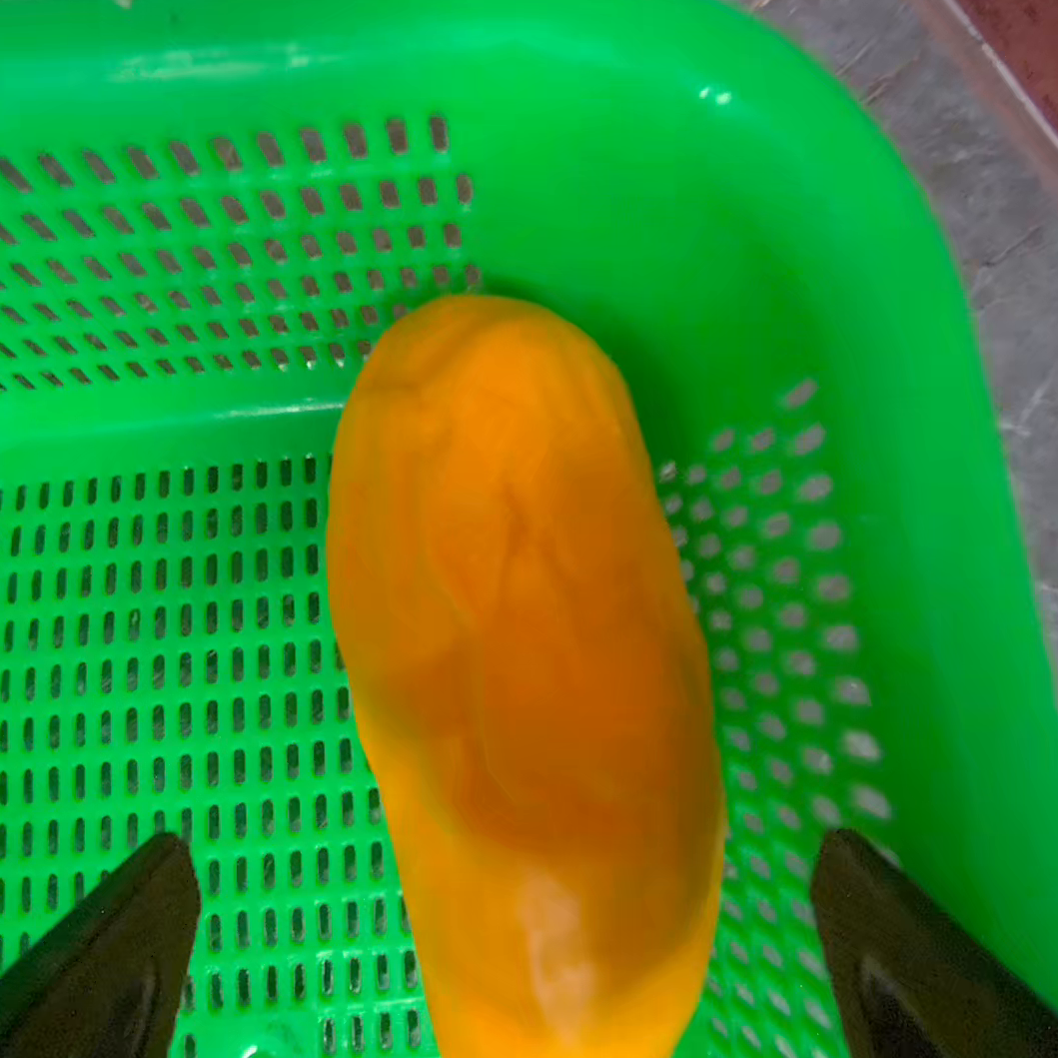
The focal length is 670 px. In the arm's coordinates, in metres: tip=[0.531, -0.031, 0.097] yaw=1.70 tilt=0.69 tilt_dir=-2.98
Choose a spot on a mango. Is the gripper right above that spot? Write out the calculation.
Mango: pixel (522, 686)
Where the gripper would land: (509, 854)
Gap right in the image ≈ 0.002 m
Gap up in the image ≈ 0.024 m
Image right, in the arm's axes = (cos(yaw), sin(yaw)) = (cos(1.70), sin(1.70)) = (-0.129, 0.992)
Image up, in the arm's axes = (-sin(yaw), cos(yaw)) = (-0.992, -0.129)
Move = gap right · image right + gap up · image up = 0.002 · (-0.129, 0.992) + 0.024 · (-0.992, -0.129) = (-0.024, -0.001) m
Goal = tip + move = (0.531, -0.031) + (-0.024, -0.001) = (0.507, -0.032) m
Distance to move = √((-0.024)² + (-0.001)²) = 0.024 m
Lined up (within 0.02 m)? 0.024 ≥ 0.02, so no
